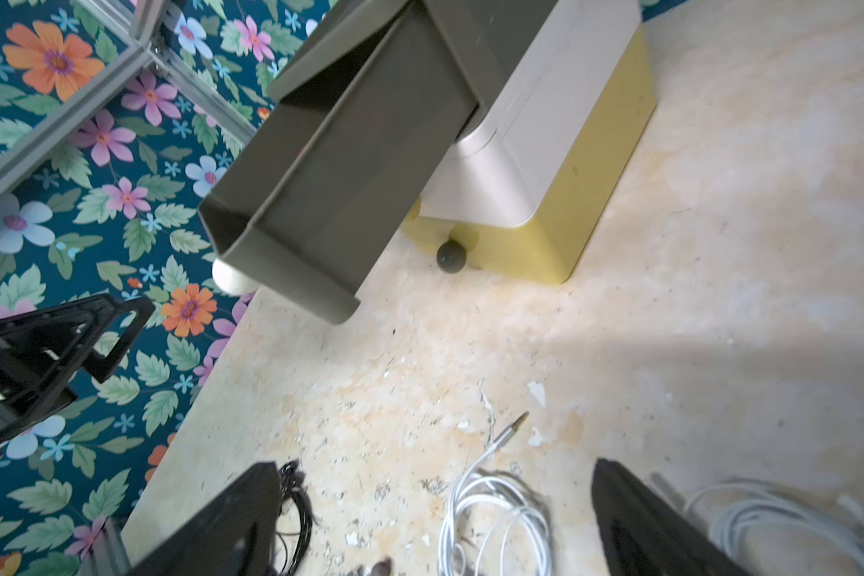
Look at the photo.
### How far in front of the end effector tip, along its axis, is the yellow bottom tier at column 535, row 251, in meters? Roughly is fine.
The yellow bottom tier at column 535, row 251 is 0.17 meters ahead.

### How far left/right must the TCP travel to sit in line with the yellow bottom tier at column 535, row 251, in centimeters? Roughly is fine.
Close to 8 centimeters to the right.

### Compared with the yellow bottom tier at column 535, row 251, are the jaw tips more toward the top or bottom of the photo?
The jaw tips are nearer the bottom of the photo than the yellow bottom tier at column 535, row 251.

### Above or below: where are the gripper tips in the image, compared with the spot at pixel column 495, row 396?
The gripper tips appear below the spot at pixel column 495, row 396 in the image.

